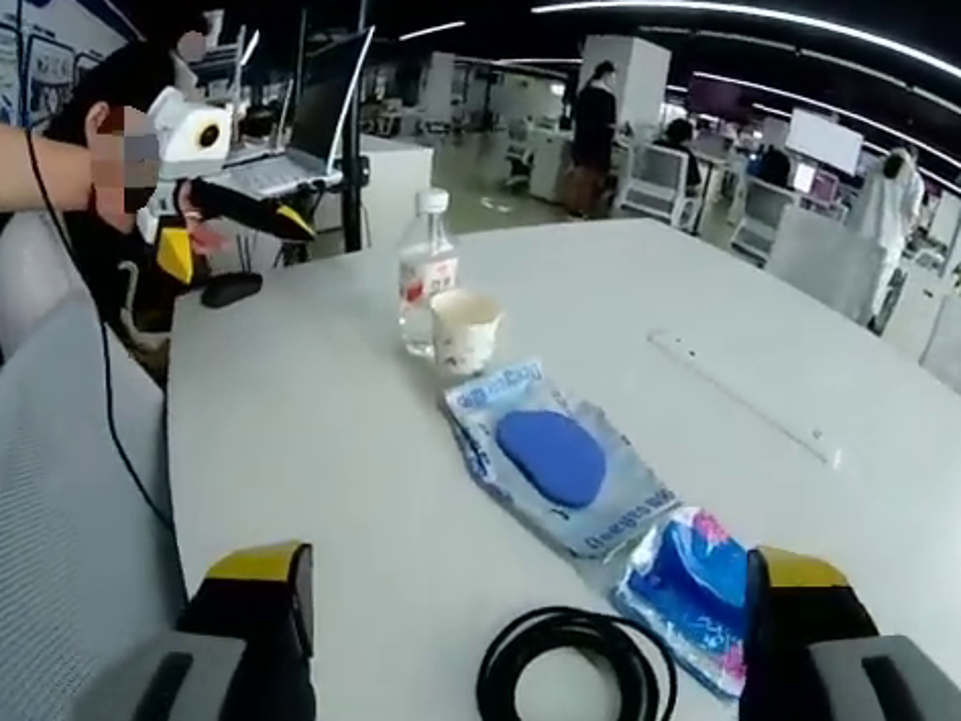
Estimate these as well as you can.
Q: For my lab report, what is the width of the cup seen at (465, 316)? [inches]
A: Around 2.4 in across.
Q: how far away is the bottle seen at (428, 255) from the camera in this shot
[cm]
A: It's about 40.1 cm away.
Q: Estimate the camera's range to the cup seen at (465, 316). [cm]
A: 39.7 cm from the camera.
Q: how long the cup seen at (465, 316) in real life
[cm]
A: 8.6 cm end to end.
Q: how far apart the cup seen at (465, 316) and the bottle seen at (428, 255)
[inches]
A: They're about 2.8 in apart.
